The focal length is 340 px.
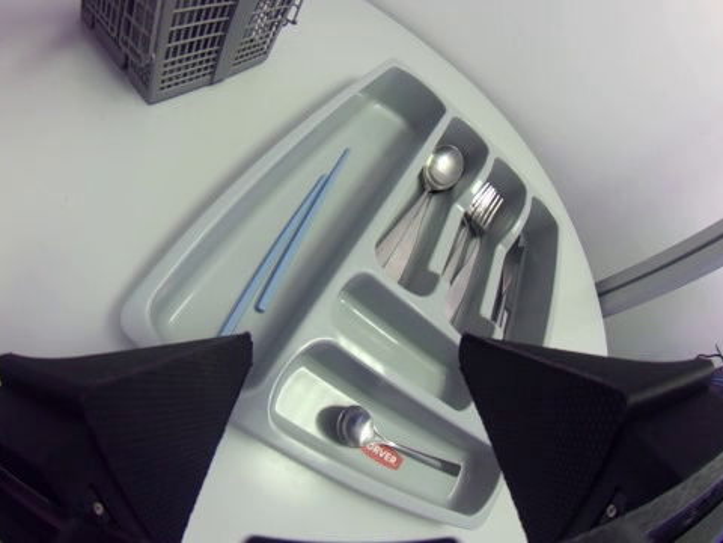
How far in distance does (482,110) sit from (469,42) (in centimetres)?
14.8

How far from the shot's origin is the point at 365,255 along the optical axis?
21.8 cm

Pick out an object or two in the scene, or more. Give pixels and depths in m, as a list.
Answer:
- drawer organizer (381, 308): 0.234 m

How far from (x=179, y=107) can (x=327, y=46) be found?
230 mm

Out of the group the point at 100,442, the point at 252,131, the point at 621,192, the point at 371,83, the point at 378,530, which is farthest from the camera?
the point at 621,192

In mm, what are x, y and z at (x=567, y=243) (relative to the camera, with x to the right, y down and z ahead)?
(342, -42, 495)

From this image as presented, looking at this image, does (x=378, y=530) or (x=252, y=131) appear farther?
(x=252, y=131)

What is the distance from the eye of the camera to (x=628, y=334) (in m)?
0.792

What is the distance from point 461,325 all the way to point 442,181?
14.9 cm

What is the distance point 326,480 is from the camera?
0.644 ft

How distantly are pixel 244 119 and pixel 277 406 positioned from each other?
0.762 ft

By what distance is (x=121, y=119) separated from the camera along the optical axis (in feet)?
0.675

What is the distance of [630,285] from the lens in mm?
464

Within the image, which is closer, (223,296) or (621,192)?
(223,296)

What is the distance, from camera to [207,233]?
177 millimetres

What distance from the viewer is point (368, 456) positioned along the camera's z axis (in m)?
0.213

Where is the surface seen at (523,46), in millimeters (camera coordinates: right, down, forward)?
(293, -400, 466)

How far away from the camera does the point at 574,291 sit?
449 millimetres
